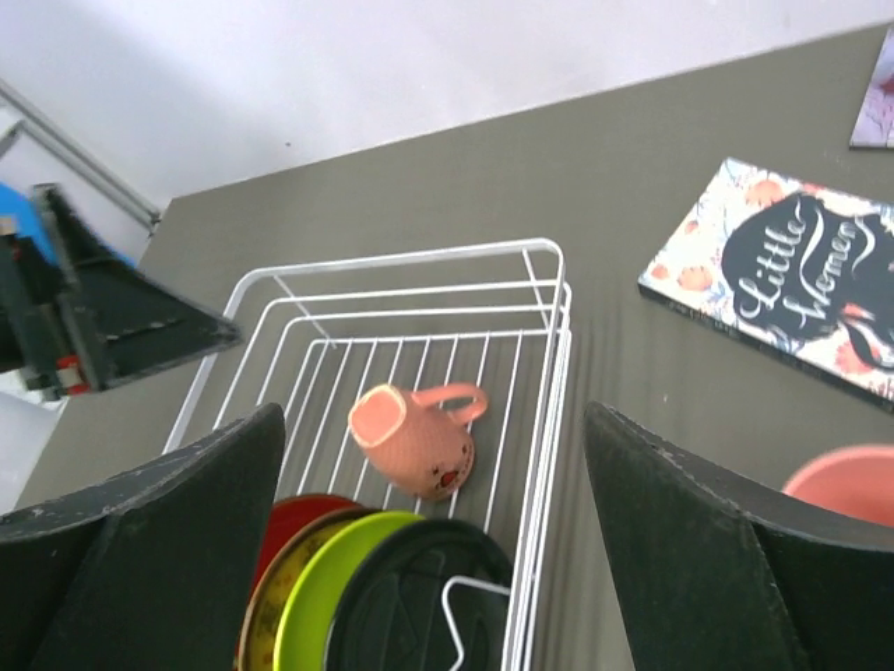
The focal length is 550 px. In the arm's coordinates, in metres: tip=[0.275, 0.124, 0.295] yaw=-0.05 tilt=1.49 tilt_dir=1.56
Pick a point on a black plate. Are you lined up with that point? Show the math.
Black plate: pixel (389, 622)
Going straight down, the gripper lands at: (604, 594)
Error right in the picture ~ -0.104 m
Error up in the picture ~ -0.024 m
Picture right, in the arm's axes = (cos(yaw), sin(yaw)) = (cos(-0.05), sin(-0.05)) = (0.999, -0.050)
Picture up, in the arm's axes = (-sin(yaw), cos(yaw)) = (0.050, 0.999)
Move = error right * picture right + error up * picture up = -0.104 * (0.999, -0.050) + (-0.024) * (0.050, 0.999) = (-0.105, -0.019) m
Target = tip + move = (0.275, 0.124) + (-0.105, -0.019) = (0.170, 0.105) m
Length of the move = sqrt((-0.105)**2 + (-0.019)**2) = 0.107 m
Lined up (within 0.02 m)? 0.107 >= 0.02, so no
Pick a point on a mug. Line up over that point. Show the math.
Mug: pixel (416, 443)
Going straight down, the gripper lands at: (604, 594)
Error right in the picture ~ -0.097 m
Error up in the picture ~ 0.086 m
Picture right, in the arm's axes = (cos(yaw), sin(yaw)) = (cos(-0.05), sin(-0.05)) = (0.999, -0.050)
Picture up, in the arm's axes = (-sin(yaw), cos(yaw)) = (0.050, 0.999)
Move = error right * picture right + error up * picture up = -0.097 * (0.999, -0.050) + 0.086 * (0.050, 0.999) = (-0.093, 0.091) m
Target = tip + move = (0.275, 0.124) + (-0.093, 0.091) = (0.182, 0.215) m
Length of the move = sqrt((-0.093)**2 + 0.091**2) = 0.130 m
Lined up already (within 0.02 m)? 0.130 >= 0.02, so no
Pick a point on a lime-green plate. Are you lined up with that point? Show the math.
Lime-green plate: pixel (299, 650)
Going straight down, the gripper lands at: (604, 594)
Error right in the picture ~ -0.148 m
Error up in the picture ~ -0.038 m
Picture right, in the arm's axes = (cos(yaw), sin(yaw)) = (cos(-0.05), sin(-0.05)) = (0.999, -0.050)
Picture up, in the arm's axes = (-sin(yaw), cos(yaw)) = (0.050, 0.999)
Move = error right * picture right + error up * picture up = -0.148 * (0.999, -0.050) + (-0.038) * (0.050, 0.999) = (-0.150, -0.031) m
Target = tip + move = (0.275, 0.124) + (-0.150, -0.031) = (0.125, 0.093) m
Length of the move = sqrt((-0.150)**2 + (-0.031)**2) = 0.153 m
Lined up (within 0.02 m)? 0.153 >= 0.02, so no
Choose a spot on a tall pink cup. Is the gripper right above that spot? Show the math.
Tall pink cup: pixel (848, 481)
Going straight down, the gripper lands at: (604, 594)
Error right in the picture ~ 0.137 m
Error up in the picture ~ 0.025 m
Picture right, in the arm's axes = (cos(yaw), sin(yaw)) = (cos(-0.05), sin(-0.05)) = (0.999, -0.050)
Picture up, in the arm's axes = (-sin(yaw), cos(yaw)) = (0.050, 0.999)
Move = error right * picture right + error up * picture up = 0.137 * (0.999, -0.050) + 0.025 * (0.050, 0.999) = (0.138, 0.018) m
Target = tip + move = (0.275, 0.124) + (0.138, 0.018) = (0.413, 0.142) m
Length of the move = sqrt(0.138**2 + 0.018**2) = 0.139 m
Lined up (within 0.02 m)? 0.139 >= 0.02, so no
